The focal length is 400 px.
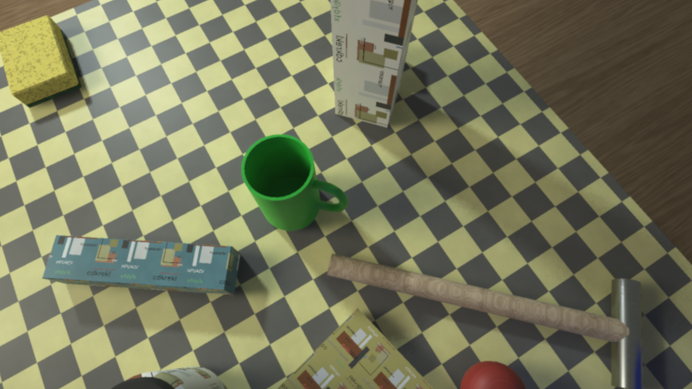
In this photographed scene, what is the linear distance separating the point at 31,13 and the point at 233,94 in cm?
134.6

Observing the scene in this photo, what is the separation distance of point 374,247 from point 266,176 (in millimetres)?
151

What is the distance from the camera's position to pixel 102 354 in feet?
1.419

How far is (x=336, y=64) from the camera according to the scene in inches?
17.41

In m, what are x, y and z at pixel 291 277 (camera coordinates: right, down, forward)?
(-0.063, 0.094, 0.462)

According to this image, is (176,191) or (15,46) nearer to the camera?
(176,191)

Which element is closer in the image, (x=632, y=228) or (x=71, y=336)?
(x=71, y=336)

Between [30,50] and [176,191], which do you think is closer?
[176,191]

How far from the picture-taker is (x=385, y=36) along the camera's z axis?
382 millimetres

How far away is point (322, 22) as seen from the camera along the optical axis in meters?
0.592

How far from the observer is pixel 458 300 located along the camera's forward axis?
16.97 inches

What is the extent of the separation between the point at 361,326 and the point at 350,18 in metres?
0.304

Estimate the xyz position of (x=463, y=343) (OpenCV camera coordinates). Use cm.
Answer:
(12.6, 16.1, 43.7)

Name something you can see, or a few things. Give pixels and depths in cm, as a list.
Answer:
- hammer (524, 309): 42.5 cm
- sponge (38, 61): 52.9 cm
- box (143, 265): 42.8 cm
- mug (283, 176): 49.6 cm

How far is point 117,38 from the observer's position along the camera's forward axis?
58.2cm

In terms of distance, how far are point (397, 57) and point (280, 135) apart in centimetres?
14.0

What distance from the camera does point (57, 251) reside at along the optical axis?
43.3 cm

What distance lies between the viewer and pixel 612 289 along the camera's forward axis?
44.8 cm
